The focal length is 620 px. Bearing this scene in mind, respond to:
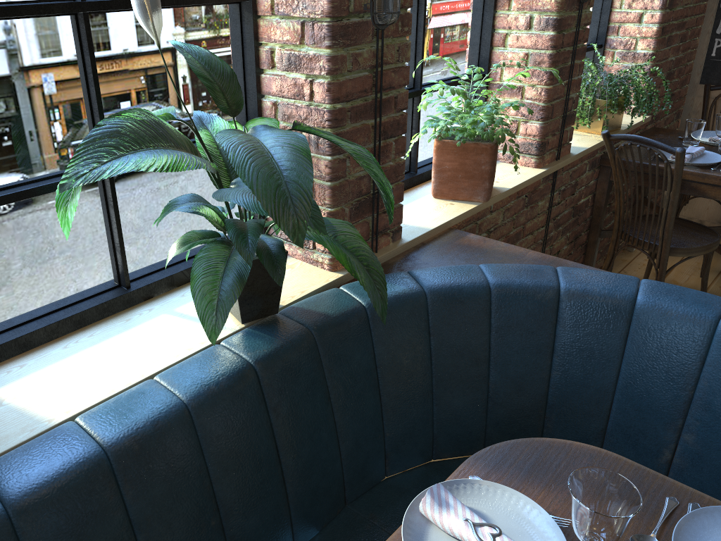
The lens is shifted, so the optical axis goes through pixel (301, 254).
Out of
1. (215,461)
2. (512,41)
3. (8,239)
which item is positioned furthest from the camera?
(512,41)

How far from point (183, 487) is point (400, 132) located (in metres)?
1.06

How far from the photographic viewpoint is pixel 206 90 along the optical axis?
154 centimetres

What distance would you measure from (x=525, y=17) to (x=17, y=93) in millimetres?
1825

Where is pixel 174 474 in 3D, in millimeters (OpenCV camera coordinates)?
(-232, 401, 1133)

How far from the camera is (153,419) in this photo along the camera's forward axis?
1123mm

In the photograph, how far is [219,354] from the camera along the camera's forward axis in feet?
4.26

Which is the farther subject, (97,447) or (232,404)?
(232,404)

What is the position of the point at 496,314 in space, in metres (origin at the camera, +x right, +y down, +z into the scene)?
(0.49, 0.15, 1.57)

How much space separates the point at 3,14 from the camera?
1.13m

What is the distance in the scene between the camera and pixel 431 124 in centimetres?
207

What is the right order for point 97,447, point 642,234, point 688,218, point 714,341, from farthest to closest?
1. point 688,218
2. point 642,234
3. point 714,341
4. point 97,447

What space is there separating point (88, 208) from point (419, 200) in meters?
1.16

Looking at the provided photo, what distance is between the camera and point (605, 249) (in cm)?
338

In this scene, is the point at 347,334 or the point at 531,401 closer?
the point at 347,334

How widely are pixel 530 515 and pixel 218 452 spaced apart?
578 millimetres

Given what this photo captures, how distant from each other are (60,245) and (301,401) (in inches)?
24.9

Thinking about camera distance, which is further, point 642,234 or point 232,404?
point 642,234

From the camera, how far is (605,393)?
5.04 feet

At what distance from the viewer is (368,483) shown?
5.08 feet

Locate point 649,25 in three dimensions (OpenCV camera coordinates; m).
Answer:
(1.72, -1.13, 3.08)

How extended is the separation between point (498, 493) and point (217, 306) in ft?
2.05

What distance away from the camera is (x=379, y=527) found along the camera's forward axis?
1.45 meters
